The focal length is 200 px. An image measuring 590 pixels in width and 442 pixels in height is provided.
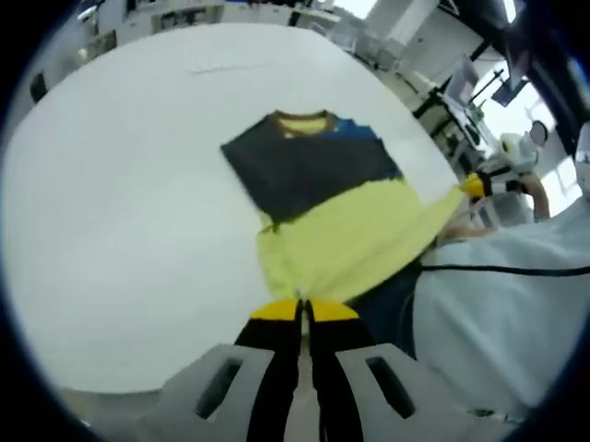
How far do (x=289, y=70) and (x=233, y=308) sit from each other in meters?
0.573

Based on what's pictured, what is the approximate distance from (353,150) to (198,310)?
1.220 feet

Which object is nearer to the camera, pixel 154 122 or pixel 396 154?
pixel 154 122

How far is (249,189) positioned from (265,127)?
126 millimetres

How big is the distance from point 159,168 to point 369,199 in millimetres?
347

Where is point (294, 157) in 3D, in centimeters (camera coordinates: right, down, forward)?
(-1.2, -9.3, 30.4)

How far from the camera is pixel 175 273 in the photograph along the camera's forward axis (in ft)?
0.621

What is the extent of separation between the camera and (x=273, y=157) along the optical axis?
0.290 m

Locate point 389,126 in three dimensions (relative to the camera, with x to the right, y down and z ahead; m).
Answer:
(0.251, -0.258, 0.482)

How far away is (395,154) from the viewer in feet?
1.403

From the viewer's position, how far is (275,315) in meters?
0.091

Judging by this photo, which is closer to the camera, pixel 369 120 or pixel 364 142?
pixel 364 142

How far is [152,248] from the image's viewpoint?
0.188 m

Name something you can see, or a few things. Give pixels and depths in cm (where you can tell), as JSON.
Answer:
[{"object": "white counter", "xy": [111, 230]}, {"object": "garment", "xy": [323, 198], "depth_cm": 29.4}]

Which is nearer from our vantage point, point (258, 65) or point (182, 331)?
point (182, 331)

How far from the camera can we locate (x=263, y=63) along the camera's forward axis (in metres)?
0.420

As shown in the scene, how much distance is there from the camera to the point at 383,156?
1.279 feet

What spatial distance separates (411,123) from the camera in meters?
0.565
